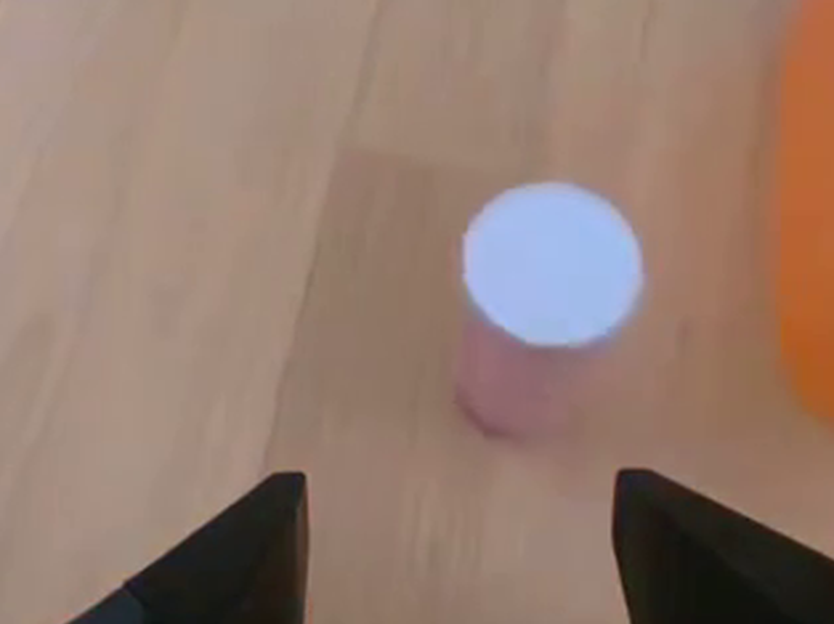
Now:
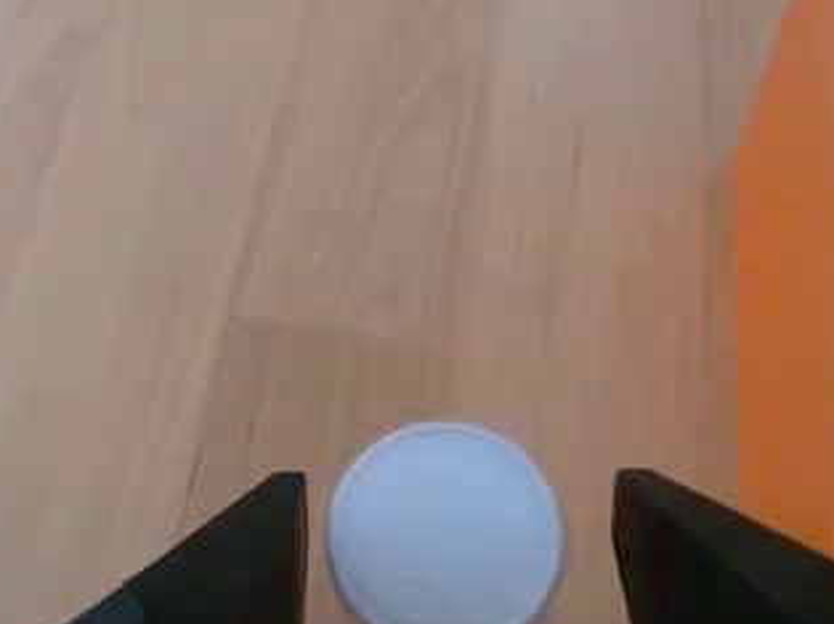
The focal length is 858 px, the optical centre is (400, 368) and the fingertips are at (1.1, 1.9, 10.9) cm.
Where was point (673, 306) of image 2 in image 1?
[728, 165]
